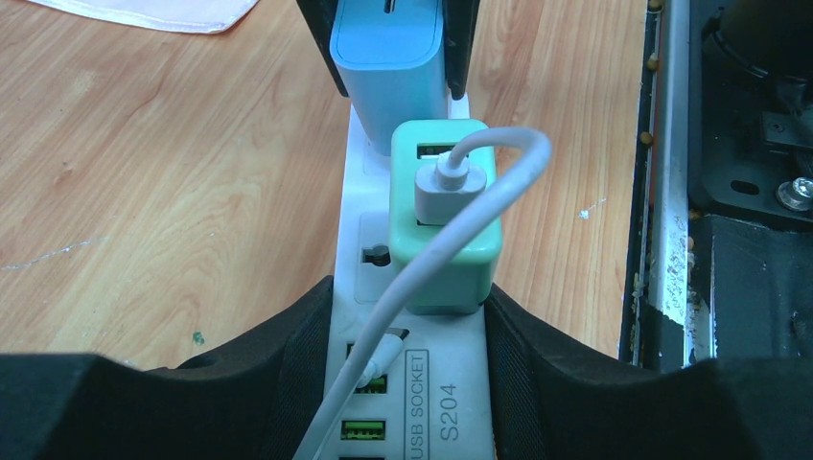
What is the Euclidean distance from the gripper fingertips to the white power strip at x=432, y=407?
4.6 cm
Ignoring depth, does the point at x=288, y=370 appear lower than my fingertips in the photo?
yes
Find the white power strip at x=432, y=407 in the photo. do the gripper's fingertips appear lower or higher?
higher
